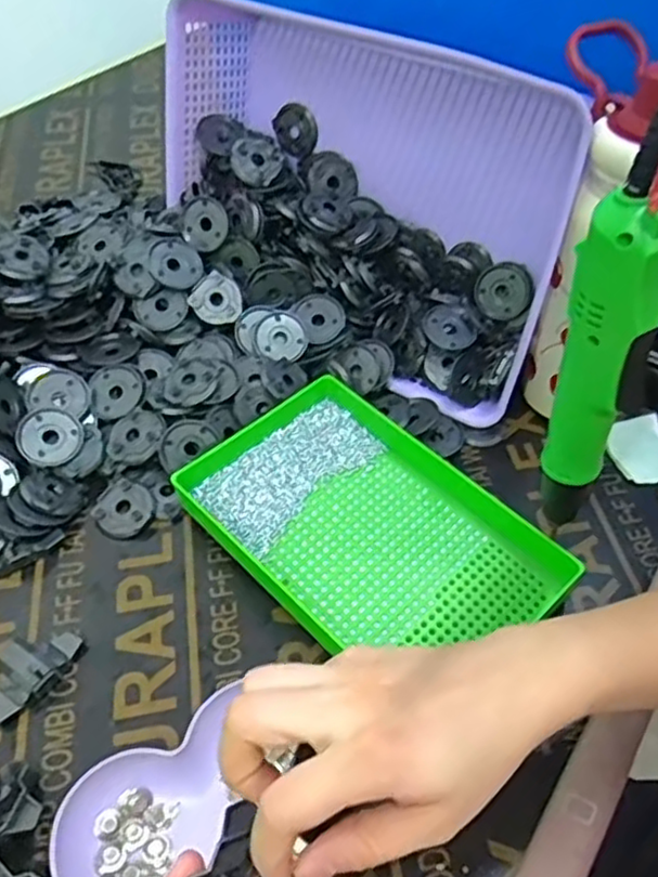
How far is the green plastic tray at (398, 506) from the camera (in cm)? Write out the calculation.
Opposite edges: (251, 422), (524, 624)
Actual span: about 23.7 cm
Apparent span = sqrt((524 - 251)^2 + (624 - 422)^2) = 340 px
Focal length: about 730 px
Depth = focal length * actual span / apparent span = 730 * 23.7 / 340 = 50.9 cm
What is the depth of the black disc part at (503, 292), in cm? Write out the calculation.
Opposite edges: (473, 292), (534, 292)
Actual span: about 5.1 cm
Apparent span = 534 - 473 = 61 px
Depth = focal length * actual span / apparent span = 730 * 5.1 / 61 = 61.0 cm
